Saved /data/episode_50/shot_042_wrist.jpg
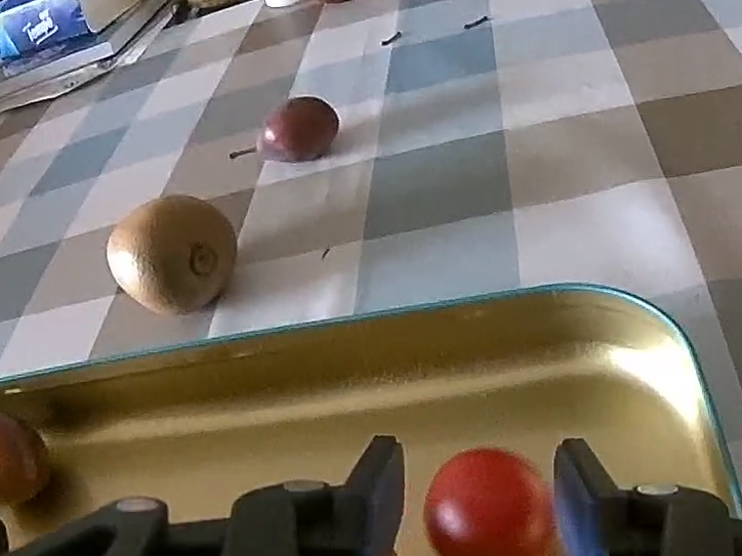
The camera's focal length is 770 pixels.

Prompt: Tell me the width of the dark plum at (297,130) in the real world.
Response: about 3.7cm

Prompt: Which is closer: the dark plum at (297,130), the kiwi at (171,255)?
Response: the kiwi

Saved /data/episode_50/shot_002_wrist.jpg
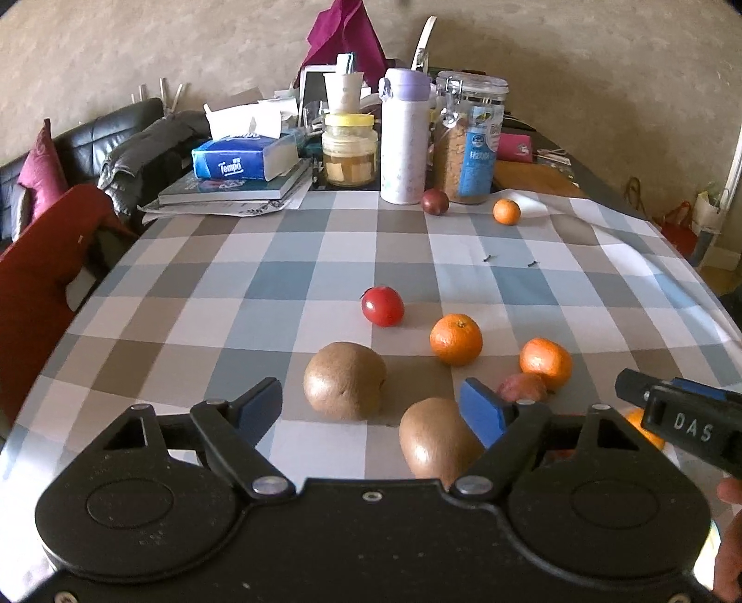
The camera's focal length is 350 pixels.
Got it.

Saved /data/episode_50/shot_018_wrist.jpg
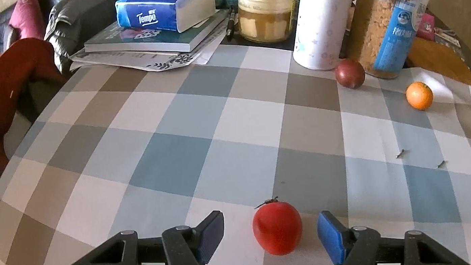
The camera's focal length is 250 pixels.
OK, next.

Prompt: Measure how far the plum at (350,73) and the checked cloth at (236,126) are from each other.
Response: about 15.5cm

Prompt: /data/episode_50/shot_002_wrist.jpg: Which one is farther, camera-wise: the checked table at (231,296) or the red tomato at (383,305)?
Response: the checked table

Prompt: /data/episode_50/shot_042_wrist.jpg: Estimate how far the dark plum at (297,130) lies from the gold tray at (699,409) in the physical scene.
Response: about 24.9cm

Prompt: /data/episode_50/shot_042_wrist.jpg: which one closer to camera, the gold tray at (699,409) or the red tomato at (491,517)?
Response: the red tomato

